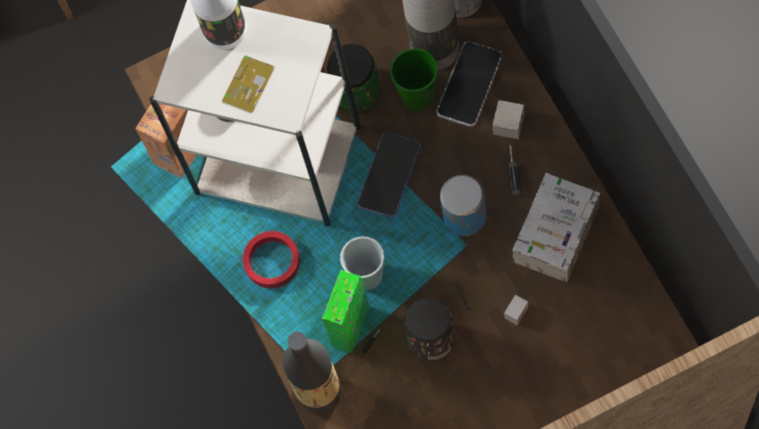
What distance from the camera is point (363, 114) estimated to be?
11.333 ft

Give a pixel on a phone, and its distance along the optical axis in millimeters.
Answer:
(469, 84), 3449 millimeters

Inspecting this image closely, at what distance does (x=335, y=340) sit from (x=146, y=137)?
47.5cm

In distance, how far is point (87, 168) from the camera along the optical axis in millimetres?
4161

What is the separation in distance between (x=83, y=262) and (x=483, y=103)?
108.0 centimetres

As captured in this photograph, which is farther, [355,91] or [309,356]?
[355,91]

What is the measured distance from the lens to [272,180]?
341.0 cm

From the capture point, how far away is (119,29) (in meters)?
4.27

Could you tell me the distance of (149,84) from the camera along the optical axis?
351.1cm

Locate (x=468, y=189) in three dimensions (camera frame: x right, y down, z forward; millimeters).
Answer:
(150, -43, 3269)

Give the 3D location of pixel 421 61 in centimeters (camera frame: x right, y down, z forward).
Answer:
(7.3, -26.9, 339.6)

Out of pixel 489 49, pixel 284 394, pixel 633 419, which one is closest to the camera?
pixel 633 419

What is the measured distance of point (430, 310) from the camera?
10.465 feet

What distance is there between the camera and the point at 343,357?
129.94 inches

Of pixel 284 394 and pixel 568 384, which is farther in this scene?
pixel 284 394

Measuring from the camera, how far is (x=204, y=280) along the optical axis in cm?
405.0

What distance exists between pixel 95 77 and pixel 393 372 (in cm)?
128.1

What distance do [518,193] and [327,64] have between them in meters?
0.43
